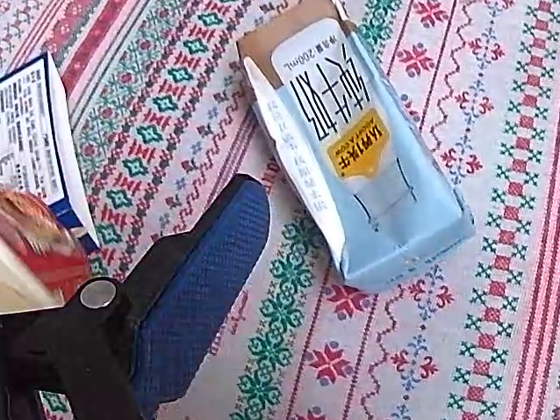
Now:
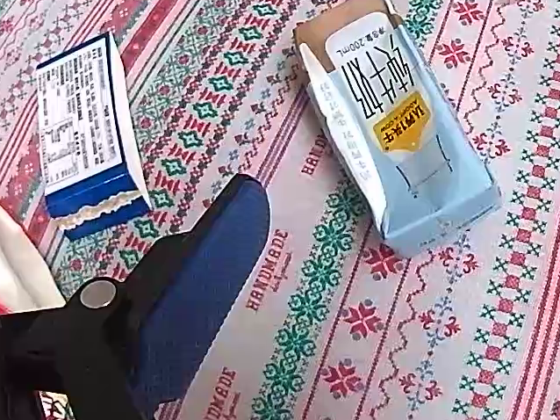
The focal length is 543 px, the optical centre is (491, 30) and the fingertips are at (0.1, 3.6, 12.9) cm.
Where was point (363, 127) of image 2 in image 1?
[316, 151]
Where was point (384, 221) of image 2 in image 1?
[343, 260]
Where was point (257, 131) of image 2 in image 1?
[205, 155]
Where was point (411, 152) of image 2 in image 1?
[369, 179]
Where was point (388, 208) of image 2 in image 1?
[347, 244]
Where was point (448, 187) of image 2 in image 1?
[413, 219]
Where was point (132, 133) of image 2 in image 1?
[75, 162]
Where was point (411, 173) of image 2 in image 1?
[370, 203]
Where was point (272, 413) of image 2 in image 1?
out of view
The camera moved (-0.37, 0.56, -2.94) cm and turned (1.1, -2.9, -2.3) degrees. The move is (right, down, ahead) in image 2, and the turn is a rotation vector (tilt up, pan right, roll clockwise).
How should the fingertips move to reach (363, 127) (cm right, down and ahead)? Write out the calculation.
In image 1: (316, 151)
Lens distortion: too large to triangulate
Depth ~ 23.4 cm
Right of the camera ~ -5.7 cm
Down from the camera ~ 4.3 cm
From the fingertips = (right, down, depth) - fingertips = (-5.7, 4.3, 23.4) - (0.1, 3.6, 12.9) = (-5.8, 0.7, 10.5) cm
Between the fingers? no
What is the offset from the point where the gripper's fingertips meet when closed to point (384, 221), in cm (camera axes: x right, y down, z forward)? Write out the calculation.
In image 1: (343, 260)
Lens distortion: too large to triangulate
Depth ~ 20.4 cm
Right of the camera ~ -4.3 cm
Down from the camera ~ 7.6 cm
From the fingertips = (right, down, depth) - fingertips = (-4.3, 7.6, 20.4) - (0.1, 3.6, 12.9) = (-4.4, 4.0, 7.5) cm
Between the fingers? no
